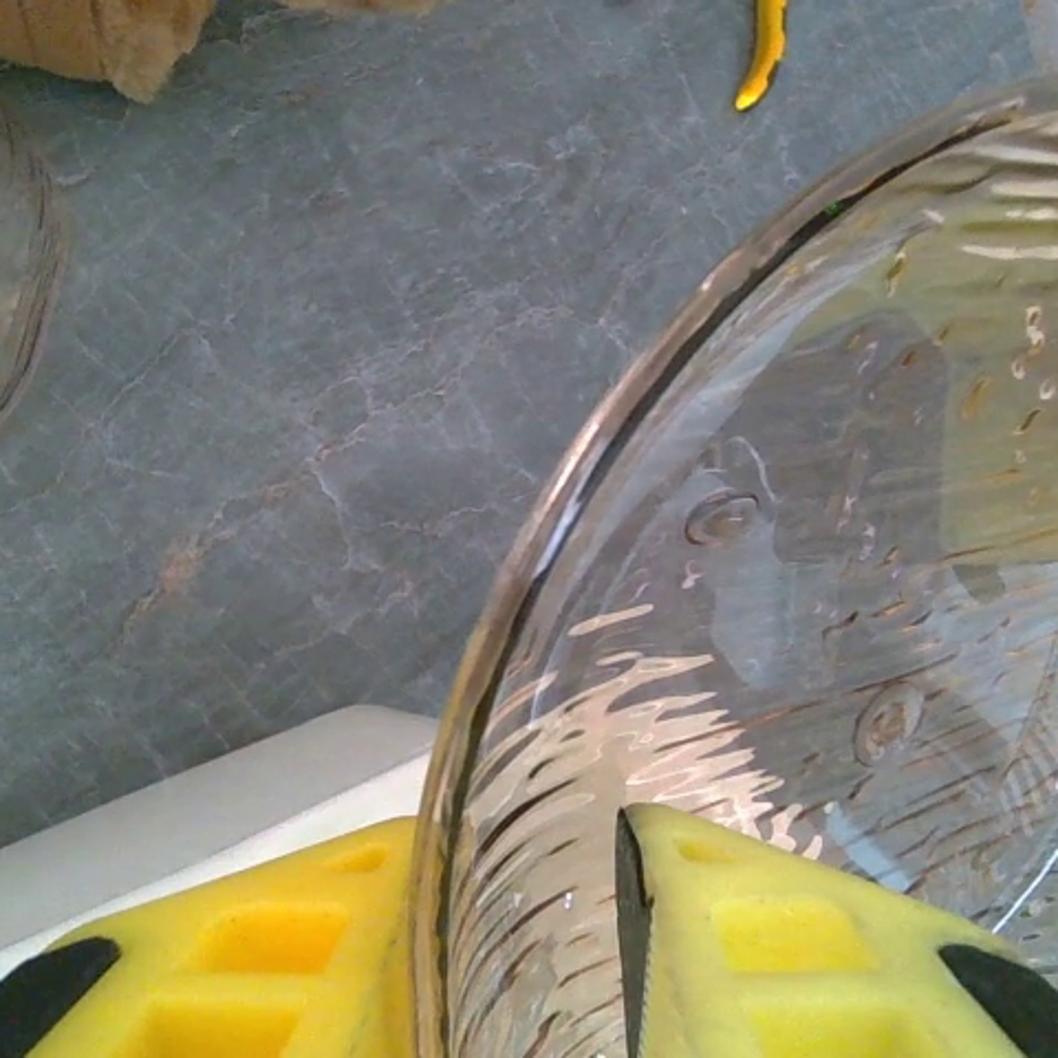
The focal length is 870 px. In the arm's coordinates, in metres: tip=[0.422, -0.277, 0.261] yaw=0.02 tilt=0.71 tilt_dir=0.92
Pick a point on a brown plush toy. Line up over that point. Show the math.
Brown plush toy: pixel (124, 42)
Where the gripper would land: (221, 684)
Offset right in the image ~ -0.039 m
Offset up in the image ~ 0.203 m
Image right, in the arm's axes = (cos(yaw), sin(yaw)) = (cos(0.02), sin(0.02)) = (1.000, 0.020)
Image up, in the arm's axes = (-sin(yaw), cos(yaw)) = (-0.020, 1.000)
Move = offset right * image right + offset up * image up = -0.039 * (1.000, 0.020) + 0.203 * (-0.020, 1.000) = (-0.043, 0.202) m
Goal = tip + move = (0.422, -0.277) + (-0.043, 0.202) = (0.379, -0.075) m
Distance to move = sqrt((-0.043)**2 + 0.202**2) = 0.207 m
Lined up before the move (within 0.02 m)? 0.207 >= 0.02, so no
